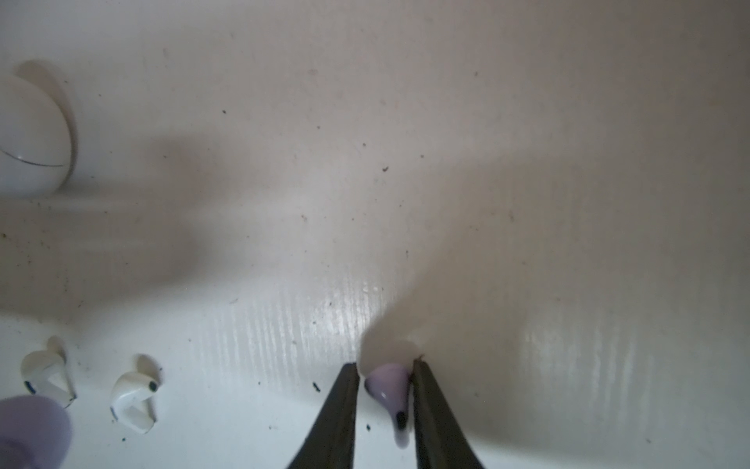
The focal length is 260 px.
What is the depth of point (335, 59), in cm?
8.6
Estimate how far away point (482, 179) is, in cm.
8.2
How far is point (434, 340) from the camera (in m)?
0.10
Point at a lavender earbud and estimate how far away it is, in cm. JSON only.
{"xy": [386, 383], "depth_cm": 9.4}
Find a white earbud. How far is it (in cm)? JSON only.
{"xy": [136, 386], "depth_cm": 11.9}
